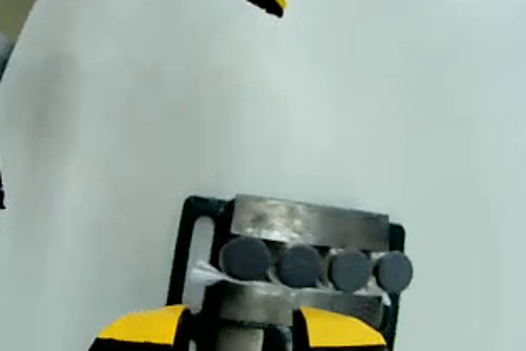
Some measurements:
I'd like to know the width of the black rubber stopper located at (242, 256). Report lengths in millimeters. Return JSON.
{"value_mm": 21}

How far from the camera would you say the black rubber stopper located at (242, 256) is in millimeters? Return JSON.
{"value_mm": 144}

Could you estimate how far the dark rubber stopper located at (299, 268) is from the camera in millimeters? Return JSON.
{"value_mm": 140}

